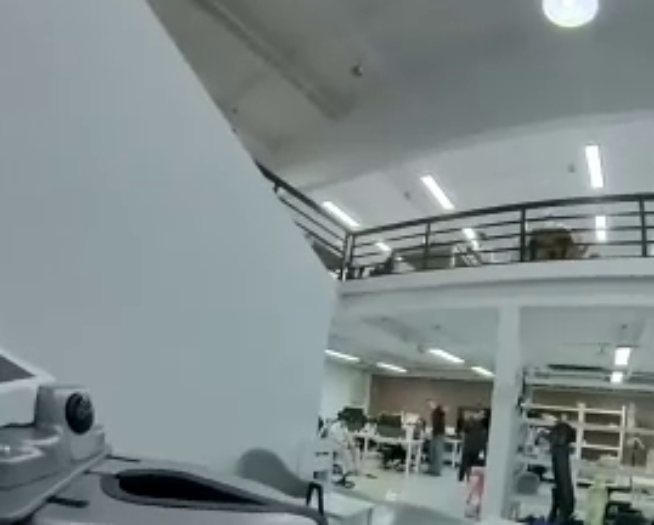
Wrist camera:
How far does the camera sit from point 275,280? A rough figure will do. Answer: 2.5 metres
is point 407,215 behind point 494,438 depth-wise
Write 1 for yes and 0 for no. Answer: 1
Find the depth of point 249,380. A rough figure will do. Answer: 2.2 metres
